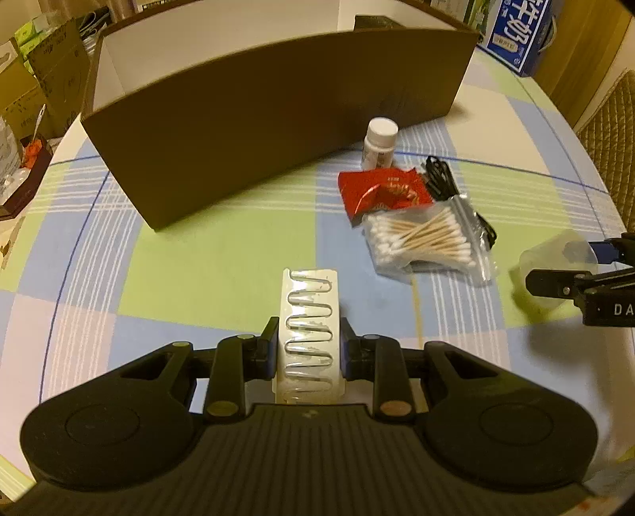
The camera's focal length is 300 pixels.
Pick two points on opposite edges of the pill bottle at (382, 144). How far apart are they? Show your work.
Actual span ≈ 2.7 cm
Endpoints: (363, 142), (395, 147)
Apparent span = √((395 − 363)² + (147 − 142)²) = 32 px
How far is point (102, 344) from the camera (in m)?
0.172
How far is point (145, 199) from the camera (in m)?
0.186
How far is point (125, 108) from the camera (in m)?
0.124
